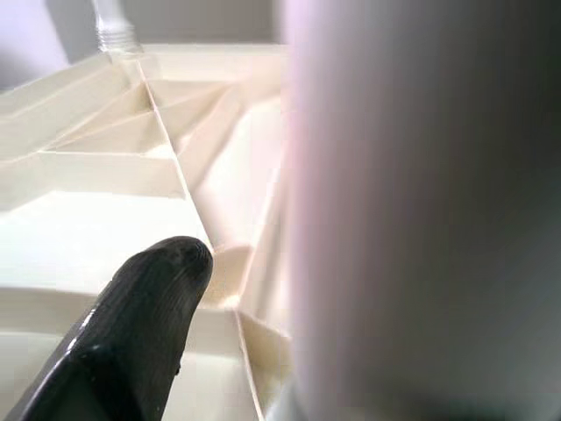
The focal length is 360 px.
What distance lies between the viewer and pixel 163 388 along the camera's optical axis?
0.064 meters

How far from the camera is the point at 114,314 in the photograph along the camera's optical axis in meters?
0.061

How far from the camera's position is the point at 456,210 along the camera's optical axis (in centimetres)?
4.2

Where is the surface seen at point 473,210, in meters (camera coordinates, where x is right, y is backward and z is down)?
(0.023, -0.042, 0.000)

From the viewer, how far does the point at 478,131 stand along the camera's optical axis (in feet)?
0.127

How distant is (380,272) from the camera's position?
0.049 meters

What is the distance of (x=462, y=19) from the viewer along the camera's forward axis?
3.6 cm

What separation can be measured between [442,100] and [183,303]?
0.063m

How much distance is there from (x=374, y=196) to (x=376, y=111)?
0.035ft

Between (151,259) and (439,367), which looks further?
(151,259)

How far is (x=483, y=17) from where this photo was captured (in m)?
0.035

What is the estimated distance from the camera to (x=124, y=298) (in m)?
0.065

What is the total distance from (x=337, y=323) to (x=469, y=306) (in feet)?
0.064

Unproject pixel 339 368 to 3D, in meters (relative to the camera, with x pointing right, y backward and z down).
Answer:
(0.010, -0.060, 0.027)

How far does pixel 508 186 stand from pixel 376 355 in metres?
0.031

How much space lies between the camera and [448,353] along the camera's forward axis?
0.051 m

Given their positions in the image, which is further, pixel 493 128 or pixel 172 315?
pixel 172 315

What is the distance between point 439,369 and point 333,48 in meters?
0.052

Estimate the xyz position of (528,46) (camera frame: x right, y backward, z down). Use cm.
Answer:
(2.4, -3.4, -1.6)
